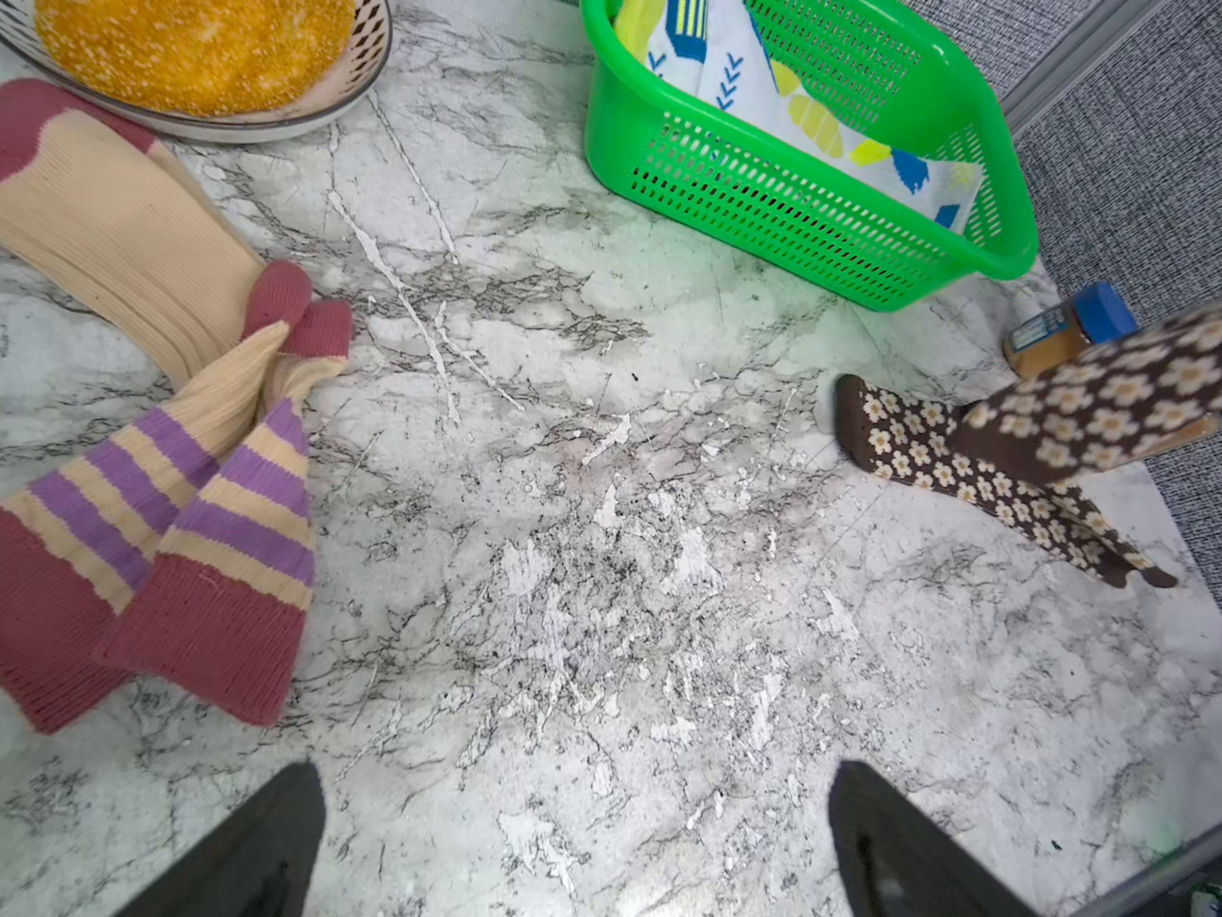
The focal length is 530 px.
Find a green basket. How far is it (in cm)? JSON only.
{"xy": [674, 153], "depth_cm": 34.9}
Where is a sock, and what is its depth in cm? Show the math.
Pixel: (891, 431)
Edges: (835, 404), (1126, 541)
Span in pixels = √((1126 - 835)² + (541 - 404)²) = 322 px
Actual span ≈ 24.0 cm
Depth = focal length · actual span / span in pixels = 530 · 24.0 / 322 = 39.5 cm
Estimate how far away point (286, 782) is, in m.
0.091
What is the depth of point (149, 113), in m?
0.254
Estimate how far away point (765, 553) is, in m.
0.335
